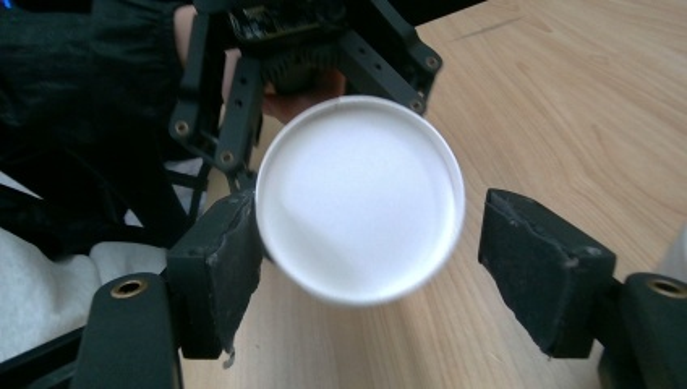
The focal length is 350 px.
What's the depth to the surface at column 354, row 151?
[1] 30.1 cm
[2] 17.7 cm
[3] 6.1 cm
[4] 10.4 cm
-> [4]
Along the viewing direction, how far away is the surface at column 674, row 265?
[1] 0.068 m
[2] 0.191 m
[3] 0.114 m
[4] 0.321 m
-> [3]
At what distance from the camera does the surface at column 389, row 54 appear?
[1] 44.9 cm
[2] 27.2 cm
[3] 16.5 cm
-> [3]
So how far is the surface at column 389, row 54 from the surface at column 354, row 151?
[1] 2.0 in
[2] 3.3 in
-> [2]
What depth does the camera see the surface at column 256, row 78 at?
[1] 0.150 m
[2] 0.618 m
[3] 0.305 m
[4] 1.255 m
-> [1]
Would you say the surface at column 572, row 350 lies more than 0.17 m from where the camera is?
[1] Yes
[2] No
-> [2]
